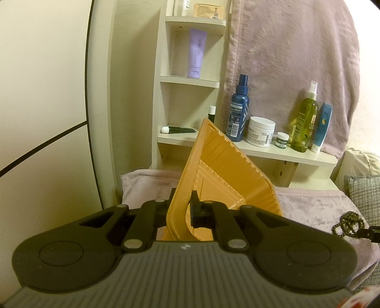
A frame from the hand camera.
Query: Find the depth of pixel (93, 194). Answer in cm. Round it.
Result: Approximately 51 centimeters
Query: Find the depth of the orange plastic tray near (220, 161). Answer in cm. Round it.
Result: Approximately 33 centimeters
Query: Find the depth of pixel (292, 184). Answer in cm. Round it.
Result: Approximately 43 centimeters
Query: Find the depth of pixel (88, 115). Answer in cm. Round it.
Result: Approximately 44 centimeters
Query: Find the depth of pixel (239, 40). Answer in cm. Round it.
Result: Approximately 34 centimeters
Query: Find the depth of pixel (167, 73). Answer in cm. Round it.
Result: Approximately 37 centimeters
